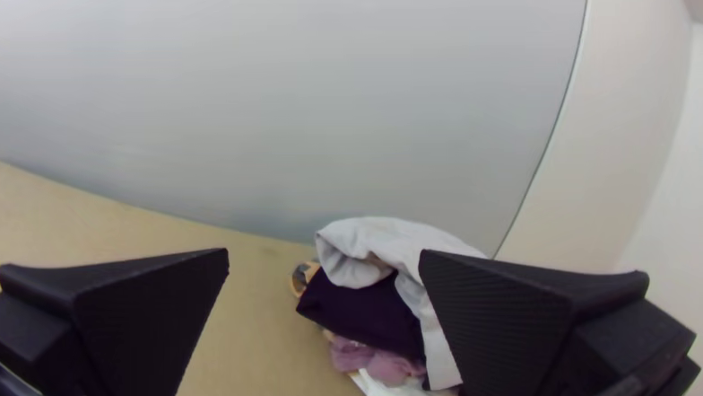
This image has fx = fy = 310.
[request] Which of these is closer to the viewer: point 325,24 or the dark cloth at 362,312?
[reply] dark cloth at 362,312
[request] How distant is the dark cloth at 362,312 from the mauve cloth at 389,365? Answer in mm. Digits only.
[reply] 70
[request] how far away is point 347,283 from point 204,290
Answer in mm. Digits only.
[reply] 277
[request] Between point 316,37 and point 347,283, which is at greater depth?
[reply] point 316,37
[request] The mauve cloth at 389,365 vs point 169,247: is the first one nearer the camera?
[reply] yes
